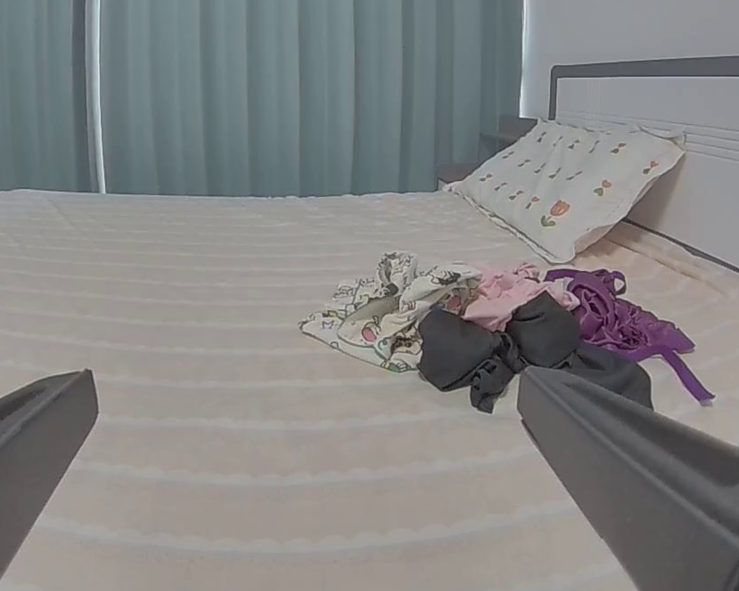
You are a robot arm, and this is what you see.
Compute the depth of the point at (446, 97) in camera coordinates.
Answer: 70.8 inches
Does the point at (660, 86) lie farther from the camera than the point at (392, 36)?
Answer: no
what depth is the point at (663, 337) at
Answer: 26.5 inches
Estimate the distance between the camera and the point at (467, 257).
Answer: 40.9 inches
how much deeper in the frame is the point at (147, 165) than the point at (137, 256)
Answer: 30.7 inches
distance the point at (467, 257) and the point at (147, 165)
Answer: 54.6 inches
